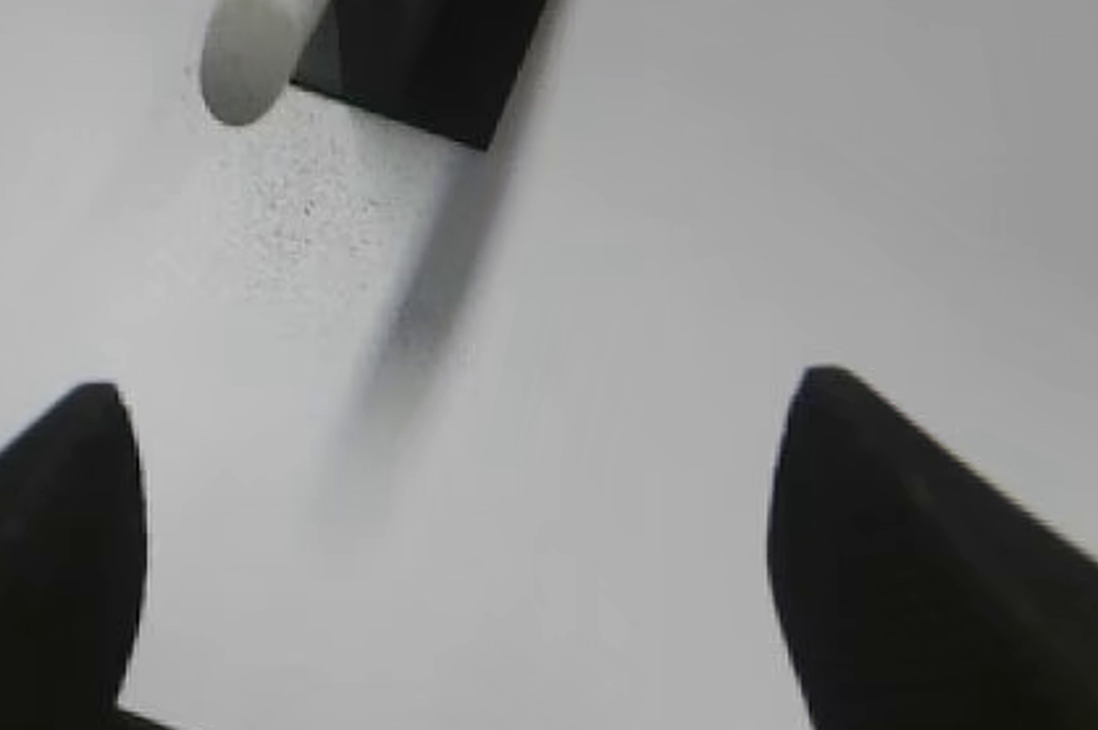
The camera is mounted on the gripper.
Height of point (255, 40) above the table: 5.8 in
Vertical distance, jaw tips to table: 9.6 in
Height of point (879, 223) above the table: 0.0 in
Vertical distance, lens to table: 14.4 in
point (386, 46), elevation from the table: 1.7 in
